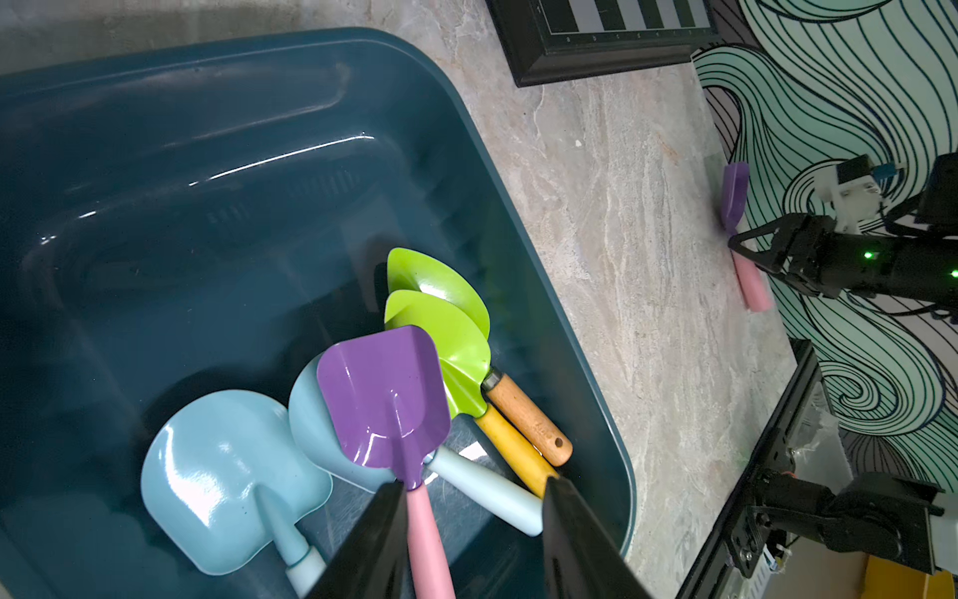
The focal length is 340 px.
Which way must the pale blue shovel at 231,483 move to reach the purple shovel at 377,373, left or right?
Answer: right
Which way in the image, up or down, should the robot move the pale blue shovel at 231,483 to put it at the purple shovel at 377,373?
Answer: up
